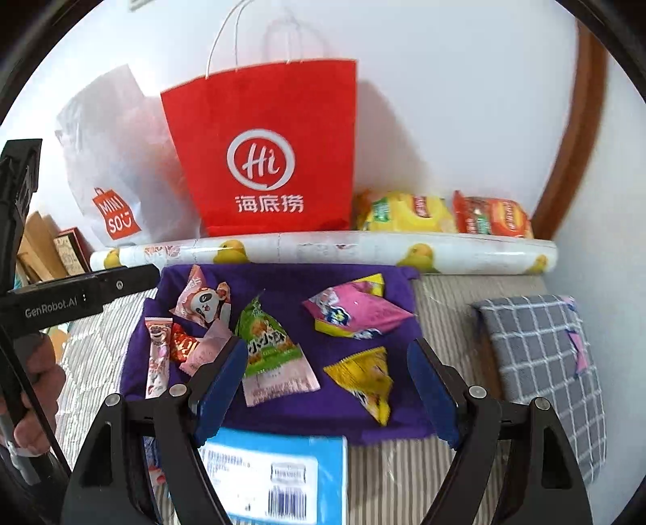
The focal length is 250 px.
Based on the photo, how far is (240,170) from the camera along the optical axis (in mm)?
276

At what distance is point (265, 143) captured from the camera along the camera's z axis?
24.9cm

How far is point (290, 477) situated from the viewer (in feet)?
0.471

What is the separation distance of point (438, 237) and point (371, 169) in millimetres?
174

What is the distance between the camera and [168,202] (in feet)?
1.005

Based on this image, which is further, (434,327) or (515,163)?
(515,163)

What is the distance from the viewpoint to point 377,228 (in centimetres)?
36.2

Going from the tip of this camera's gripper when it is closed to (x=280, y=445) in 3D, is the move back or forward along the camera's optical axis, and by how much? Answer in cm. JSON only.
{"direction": "forward", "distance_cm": 3.3}

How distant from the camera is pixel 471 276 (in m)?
0.353

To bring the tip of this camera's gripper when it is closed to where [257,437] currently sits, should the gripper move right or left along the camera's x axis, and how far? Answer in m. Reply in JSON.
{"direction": "left", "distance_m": 0.059}

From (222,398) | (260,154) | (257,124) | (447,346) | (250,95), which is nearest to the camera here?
(222,398)

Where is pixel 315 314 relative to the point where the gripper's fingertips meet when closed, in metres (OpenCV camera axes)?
(-0.015, 0.010, 0.159)

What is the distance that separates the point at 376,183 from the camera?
419mm

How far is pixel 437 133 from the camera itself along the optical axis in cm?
34.1

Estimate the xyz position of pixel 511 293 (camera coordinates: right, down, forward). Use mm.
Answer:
(306, 31, 333)

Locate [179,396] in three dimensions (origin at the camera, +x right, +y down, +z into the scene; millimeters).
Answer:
(-51, 42, 67)

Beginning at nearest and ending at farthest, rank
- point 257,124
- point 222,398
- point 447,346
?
point 222,398 < point 257,124 < point 447,346

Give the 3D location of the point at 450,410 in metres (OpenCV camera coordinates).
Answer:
(0.042, 0.046, 0.068)

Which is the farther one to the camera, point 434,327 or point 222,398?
point 434,327

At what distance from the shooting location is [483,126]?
31.6 cm

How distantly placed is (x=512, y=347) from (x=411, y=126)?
35.7 cm

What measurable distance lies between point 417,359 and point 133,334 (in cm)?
32.8

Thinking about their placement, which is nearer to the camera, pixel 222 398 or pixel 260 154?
pixel 222 398

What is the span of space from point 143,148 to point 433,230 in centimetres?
45.1

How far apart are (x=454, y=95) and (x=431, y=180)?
0.559ft

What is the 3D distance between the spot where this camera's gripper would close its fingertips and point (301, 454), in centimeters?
11.1

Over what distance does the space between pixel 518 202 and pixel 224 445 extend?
0.655 m
